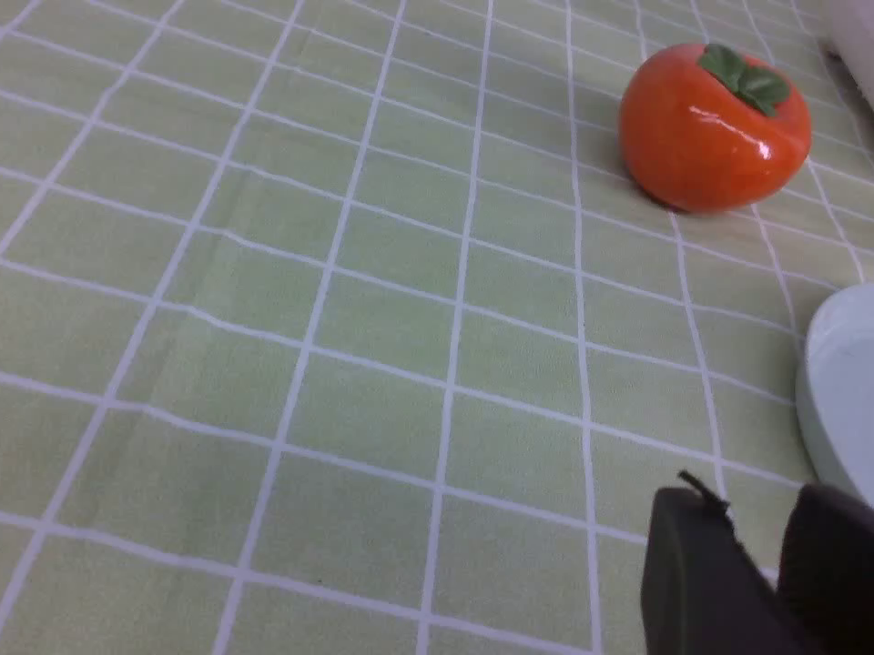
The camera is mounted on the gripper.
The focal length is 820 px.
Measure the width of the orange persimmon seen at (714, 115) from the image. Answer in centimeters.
8.0 centimeters

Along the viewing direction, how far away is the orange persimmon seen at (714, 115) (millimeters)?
330 millimeters

